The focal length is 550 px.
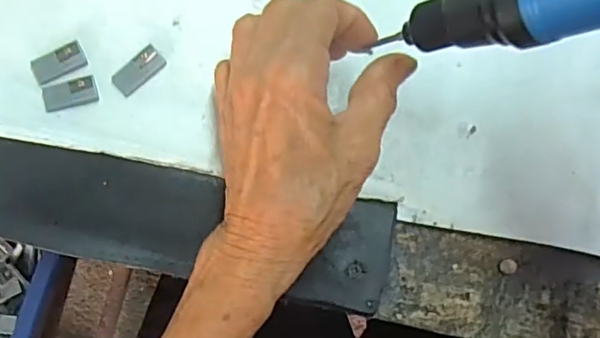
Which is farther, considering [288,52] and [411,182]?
[411,182]

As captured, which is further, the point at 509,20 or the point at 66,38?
the point at 66,38

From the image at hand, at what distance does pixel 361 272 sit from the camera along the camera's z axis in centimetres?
27.6

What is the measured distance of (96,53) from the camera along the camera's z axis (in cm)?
28.5

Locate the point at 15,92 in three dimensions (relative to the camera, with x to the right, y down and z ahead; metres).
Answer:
(-0.148, -0.041, 0.269)

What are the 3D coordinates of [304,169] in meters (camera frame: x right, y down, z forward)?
(0.001, 0.001, 0.221)

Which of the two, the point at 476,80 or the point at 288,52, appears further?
the point at 476,80

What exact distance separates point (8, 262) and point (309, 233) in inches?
10.42

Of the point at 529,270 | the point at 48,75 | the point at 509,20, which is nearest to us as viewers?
the point at 509,20

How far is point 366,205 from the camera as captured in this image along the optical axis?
0.283m

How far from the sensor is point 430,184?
0.296 metres

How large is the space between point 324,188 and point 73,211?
0.416 feet

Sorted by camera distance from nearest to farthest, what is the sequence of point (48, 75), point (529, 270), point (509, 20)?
1. point (509, 20)
2. point (48, 75)
3. point (529, 270)

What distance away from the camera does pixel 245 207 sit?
224 millimetres

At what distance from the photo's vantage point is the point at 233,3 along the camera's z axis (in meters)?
0.303

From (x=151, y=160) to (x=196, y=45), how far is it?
0.230 ft

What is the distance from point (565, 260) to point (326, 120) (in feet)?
0.525

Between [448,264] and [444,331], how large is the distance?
3.4 cm

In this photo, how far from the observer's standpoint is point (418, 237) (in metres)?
0.295

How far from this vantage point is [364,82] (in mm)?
251

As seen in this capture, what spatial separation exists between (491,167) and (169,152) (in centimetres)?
16.2

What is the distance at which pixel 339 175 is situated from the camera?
22.6 cm

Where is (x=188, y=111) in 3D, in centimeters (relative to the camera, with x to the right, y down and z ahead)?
(-5.9, -3.0, 28.3)
